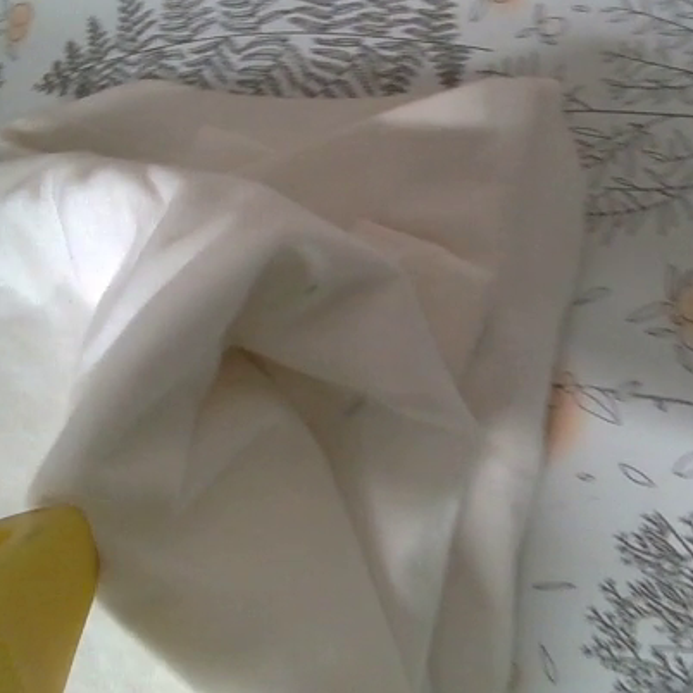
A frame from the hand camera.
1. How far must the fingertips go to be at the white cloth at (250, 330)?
0.053 meters
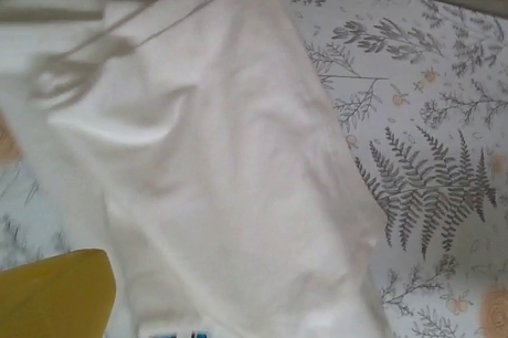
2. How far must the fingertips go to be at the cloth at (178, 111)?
0.207 meters
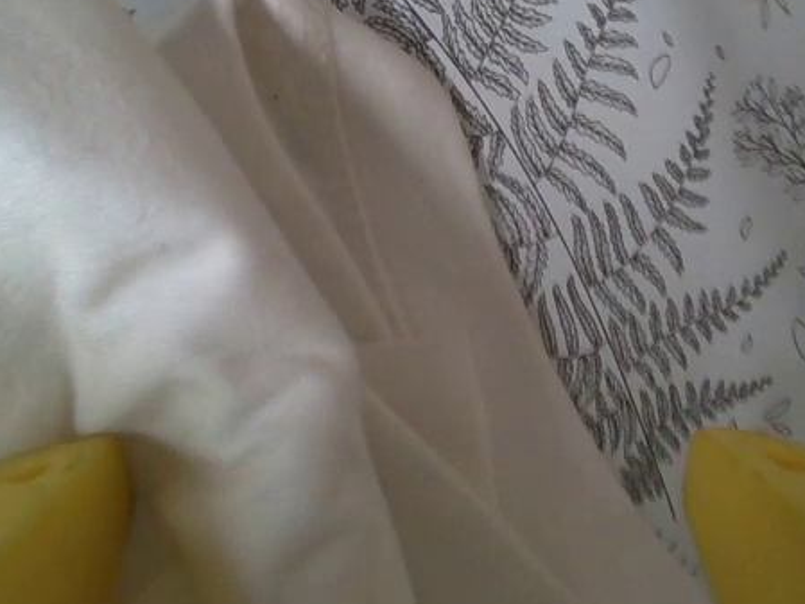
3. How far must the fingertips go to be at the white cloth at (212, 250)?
0.041 meters
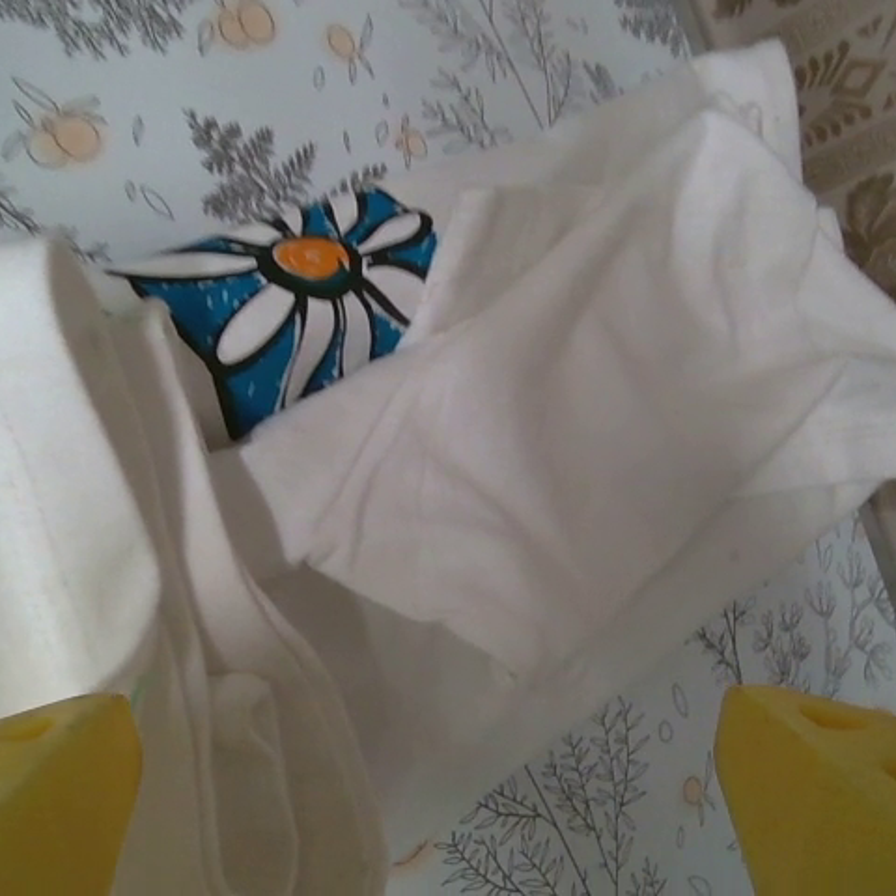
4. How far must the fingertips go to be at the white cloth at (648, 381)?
0.146 meters
